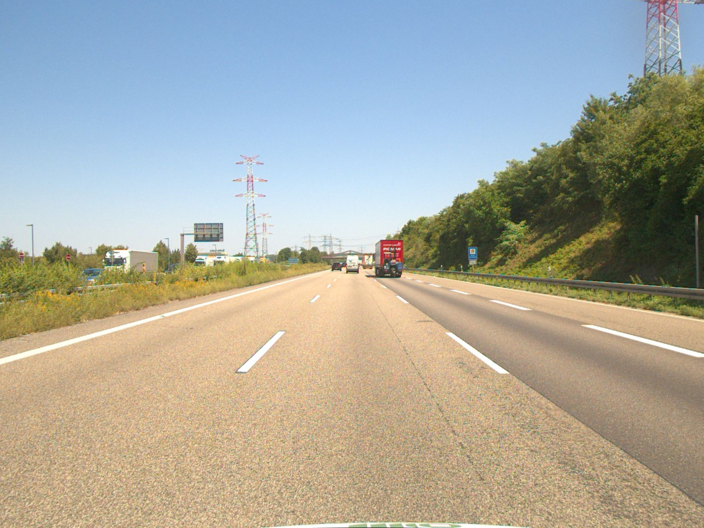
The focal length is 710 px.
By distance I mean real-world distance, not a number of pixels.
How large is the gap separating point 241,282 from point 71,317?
1017 inches

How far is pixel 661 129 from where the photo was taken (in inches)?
1417

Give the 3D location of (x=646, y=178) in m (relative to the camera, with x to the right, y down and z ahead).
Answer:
(14.80, -4.08, 35.38)

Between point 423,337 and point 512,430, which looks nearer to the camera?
point 512,430

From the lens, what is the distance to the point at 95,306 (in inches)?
773

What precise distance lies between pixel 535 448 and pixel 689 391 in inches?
142

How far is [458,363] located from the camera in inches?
427

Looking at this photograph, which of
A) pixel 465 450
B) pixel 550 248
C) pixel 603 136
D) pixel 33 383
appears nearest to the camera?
pixel 465 450

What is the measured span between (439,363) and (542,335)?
478 centimetres

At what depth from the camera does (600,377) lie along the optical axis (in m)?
9.65

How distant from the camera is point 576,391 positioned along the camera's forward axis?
8.58 metres

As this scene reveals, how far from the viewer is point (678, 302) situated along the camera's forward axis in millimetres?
23271

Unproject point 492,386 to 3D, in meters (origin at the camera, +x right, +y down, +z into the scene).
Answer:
(1.77, 1.47, 8.92)

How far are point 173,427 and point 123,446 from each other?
75 cm

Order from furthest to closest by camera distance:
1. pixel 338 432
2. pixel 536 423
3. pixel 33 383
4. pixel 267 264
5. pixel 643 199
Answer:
pixel 267 264 > pixel 643 199 > pixel 33 383 > pixel 536 423 > pixel 338 432

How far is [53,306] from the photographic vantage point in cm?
1767

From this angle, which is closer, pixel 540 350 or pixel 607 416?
pixel 607 416

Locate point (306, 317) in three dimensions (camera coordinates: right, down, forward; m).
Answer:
(-1.26, 1.40, 19.77)

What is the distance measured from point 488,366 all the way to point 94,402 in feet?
18.0

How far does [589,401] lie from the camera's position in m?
7.91

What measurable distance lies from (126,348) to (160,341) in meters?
1.16

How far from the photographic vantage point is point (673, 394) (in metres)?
8.36

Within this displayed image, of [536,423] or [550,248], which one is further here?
[550,248]
